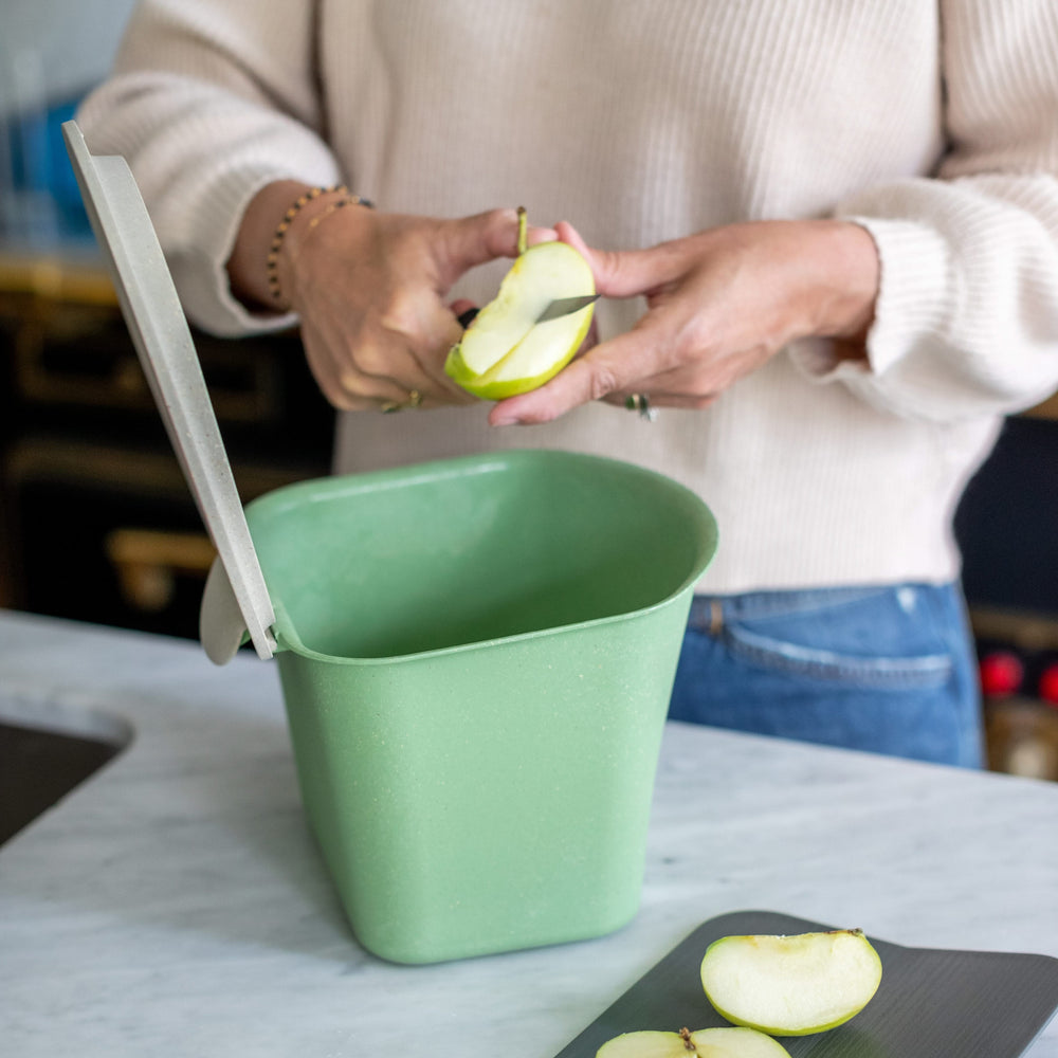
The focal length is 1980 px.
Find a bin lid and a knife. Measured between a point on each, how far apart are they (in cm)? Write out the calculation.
Bin lid: at (177, 391), depth ~ 74.4 cm
Knife: at (546, 314), depth ~ 88.2 cm
Offset in the image plane ~ 14.6 cm
Depth offset = 88.2 - 74.4 = 13.8 cm
Distance = sqrt(offset in the image plane**2 + depth offset**2) = sqrt(14.6**2 + 13.8**2) = 20.1 cm
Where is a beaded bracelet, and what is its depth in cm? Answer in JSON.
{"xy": [312, 224], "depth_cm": 99.5}
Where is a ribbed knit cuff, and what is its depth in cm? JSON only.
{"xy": [895, 303], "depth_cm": 98.0}
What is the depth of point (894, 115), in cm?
105.1
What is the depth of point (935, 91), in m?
1.053
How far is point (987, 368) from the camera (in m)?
1.017
